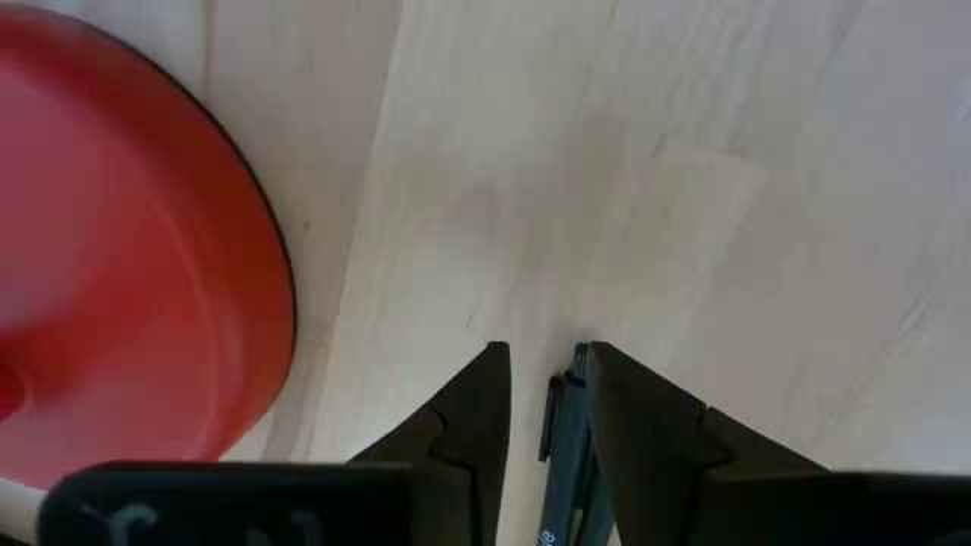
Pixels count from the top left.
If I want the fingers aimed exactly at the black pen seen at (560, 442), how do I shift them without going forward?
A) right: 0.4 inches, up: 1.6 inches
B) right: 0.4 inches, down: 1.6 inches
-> B
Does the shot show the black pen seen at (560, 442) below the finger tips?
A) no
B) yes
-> B
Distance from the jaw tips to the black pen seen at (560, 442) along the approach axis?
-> 1.0 inches
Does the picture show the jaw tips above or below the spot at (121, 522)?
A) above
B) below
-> A
